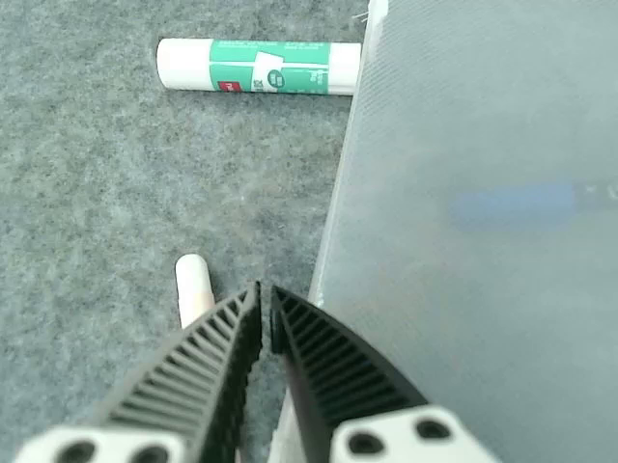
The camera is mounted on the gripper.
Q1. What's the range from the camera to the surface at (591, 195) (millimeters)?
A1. Maybe 150 millimeters.

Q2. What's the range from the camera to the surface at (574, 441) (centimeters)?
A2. It's 13.3 centimeters away.

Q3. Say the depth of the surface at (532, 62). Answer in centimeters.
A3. That's 16.4 centimeters.

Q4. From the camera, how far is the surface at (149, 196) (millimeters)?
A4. I'd estimate 175 millimeters.

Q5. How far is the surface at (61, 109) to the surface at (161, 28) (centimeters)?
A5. Looks like 5.6 centimeters.

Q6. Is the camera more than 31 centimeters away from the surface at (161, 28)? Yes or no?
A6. No.

